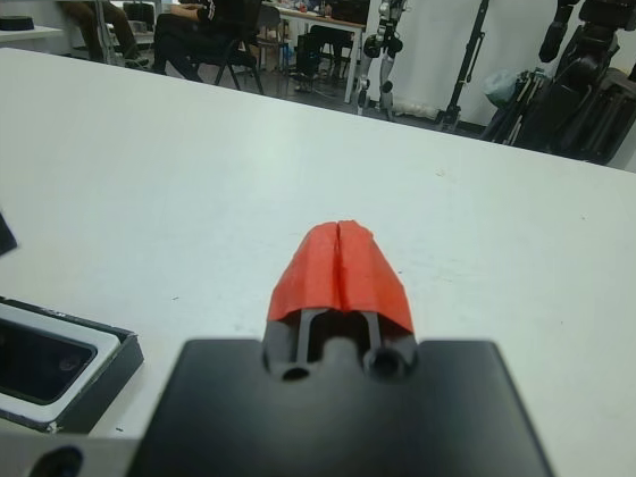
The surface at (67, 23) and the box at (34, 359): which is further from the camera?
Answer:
The surface at (67, 23) is farther.
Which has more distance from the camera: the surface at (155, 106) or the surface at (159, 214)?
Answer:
The surface at (155, 106) is further away.
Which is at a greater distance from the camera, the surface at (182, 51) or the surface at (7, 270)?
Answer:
The surface at (182, 51) is deeper.
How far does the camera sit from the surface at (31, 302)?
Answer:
Around 19.3 centimeters.
